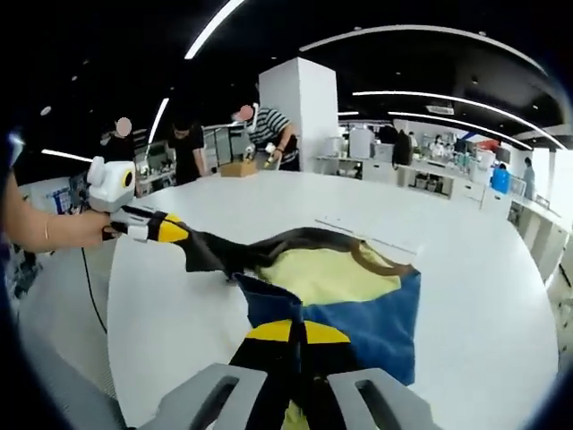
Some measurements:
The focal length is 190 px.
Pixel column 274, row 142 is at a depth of 151 cm.
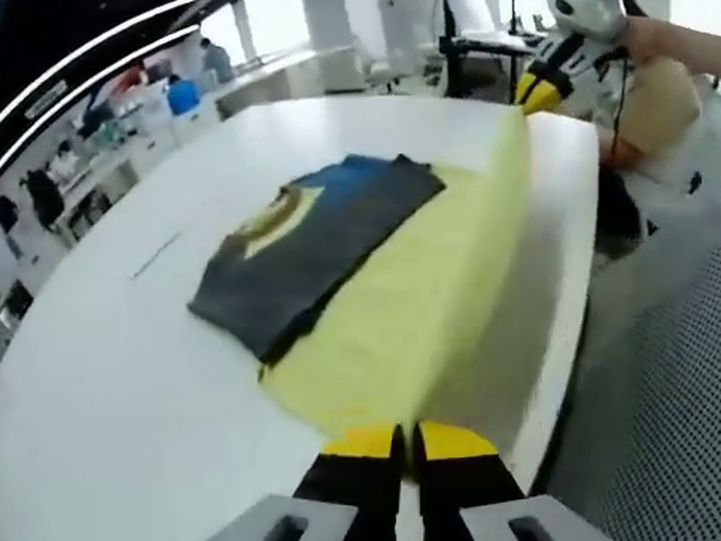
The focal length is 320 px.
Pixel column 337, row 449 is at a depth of 9 cm.
